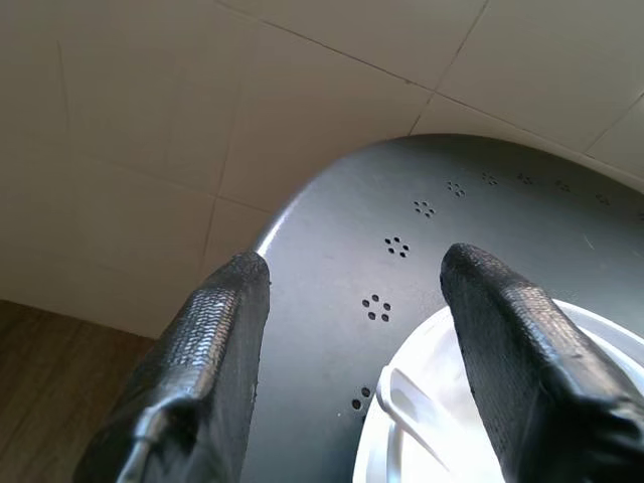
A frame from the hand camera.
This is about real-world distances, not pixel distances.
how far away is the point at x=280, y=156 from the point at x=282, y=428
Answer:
roughly 37.3 centimetres
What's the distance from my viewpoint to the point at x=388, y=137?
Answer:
roughly 44.7 centimetres
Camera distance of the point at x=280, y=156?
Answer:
roughly 48.2 centimetres
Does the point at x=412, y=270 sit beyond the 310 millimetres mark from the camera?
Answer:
no
